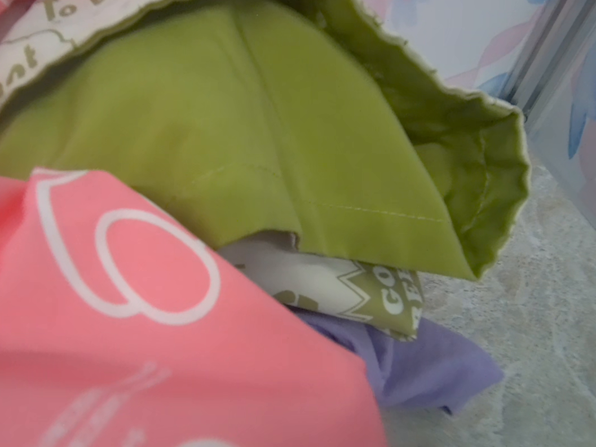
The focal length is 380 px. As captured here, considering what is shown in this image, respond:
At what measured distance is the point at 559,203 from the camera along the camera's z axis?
1.028 ft

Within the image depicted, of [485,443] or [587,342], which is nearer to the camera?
[485,443]

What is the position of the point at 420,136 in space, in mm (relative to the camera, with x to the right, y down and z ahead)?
(48, -32, 169)

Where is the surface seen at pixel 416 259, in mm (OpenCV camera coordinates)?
(39, 12, 140)

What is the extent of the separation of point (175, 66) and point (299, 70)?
42 millimetres

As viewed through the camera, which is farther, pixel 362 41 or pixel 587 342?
pixel 587 342

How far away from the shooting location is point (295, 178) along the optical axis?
0.123 meters

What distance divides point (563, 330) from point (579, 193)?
22.7 centimetres

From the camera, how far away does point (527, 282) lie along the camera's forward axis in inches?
9.95

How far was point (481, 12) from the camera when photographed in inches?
16.57

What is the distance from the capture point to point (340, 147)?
0.131 metres

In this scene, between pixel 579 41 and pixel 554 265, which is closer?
pixel 554 265

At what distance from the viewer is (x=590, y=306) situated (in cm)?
24.7

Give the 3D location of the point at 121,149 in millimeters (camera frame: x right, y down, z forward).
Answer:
(-48, -18, 97)

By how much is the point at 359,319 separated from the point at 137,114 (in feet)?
0.340

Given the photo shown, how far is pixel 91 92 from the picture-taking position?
0.100 meters

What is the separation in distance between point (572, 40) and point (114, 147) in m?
0.456

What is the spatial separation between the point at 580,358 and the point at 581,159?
0.824 ft

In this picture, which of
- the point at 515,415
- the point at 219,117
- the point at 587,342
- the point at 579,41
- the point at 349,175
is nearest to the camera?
the point at 219,117

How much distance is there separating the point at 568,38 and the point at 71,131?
0.462 metres

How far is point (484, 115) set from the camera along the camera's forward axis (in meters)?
0.163

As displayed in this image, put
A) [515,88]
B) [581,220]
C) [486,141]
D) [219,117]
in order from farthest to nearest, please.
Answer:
1. [515,88]
2. [581,220]
3. [486,141]
4. [219,117]

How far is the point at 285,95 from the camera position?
12.6 cm
